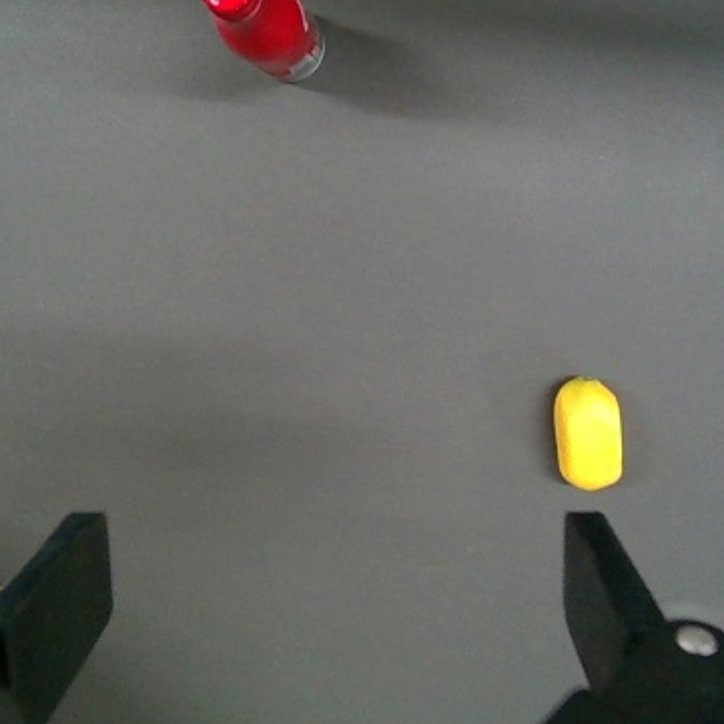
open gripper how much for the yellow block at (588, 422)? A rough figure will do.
4 cm.
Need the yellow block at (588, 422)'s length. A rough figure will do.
8 cm.
